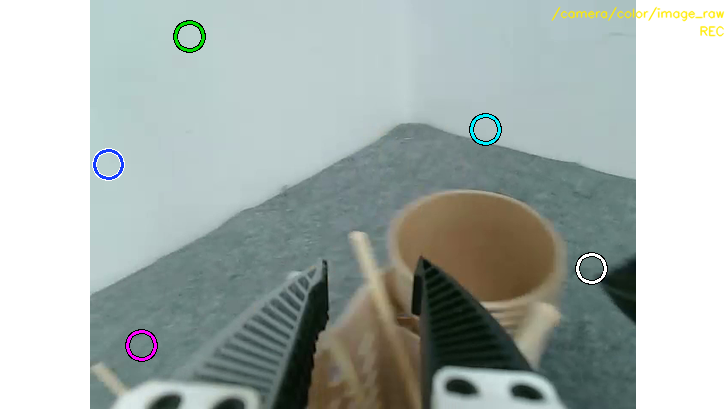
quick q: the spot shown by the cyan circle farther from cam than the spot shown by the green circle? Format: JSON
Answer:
{"result": true}
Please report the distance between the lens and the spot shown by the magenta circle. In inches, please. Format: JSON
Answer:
{"result_in": 14.7}
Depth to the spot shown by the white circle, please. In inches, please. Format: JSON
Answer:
{"result_in": 15.3}
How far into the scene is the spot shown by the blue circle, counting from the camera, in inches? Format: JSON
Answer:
{"result_in": 16.2}
